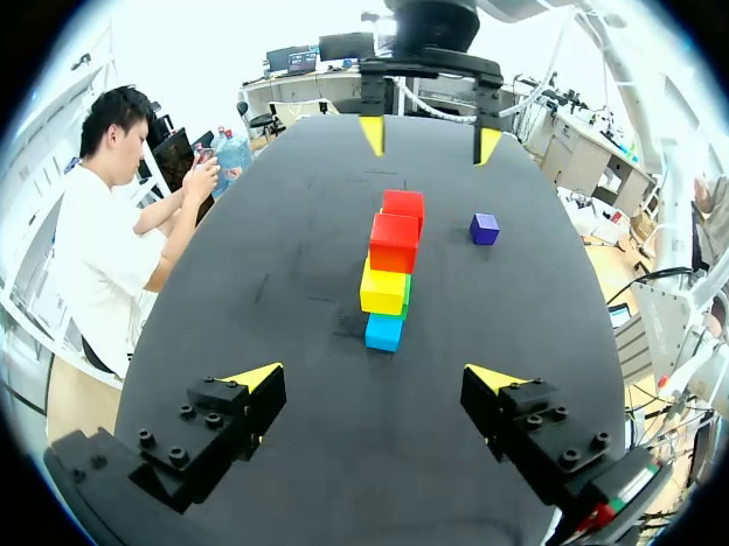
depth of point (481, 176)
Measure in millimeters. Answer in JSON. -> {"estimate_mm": 416}
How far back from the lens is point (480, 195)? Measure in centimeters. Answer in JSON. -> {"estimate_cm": 37.9}
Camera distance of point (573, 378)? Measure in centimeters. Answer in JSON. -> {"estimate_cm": 18.7}
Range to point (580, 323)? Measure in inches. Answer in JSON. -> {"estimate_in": 8.9}
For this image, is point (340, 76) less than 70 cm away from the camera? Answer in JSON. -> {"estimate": false}
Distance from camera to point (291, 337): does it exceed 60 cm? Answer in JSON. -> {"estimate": false}
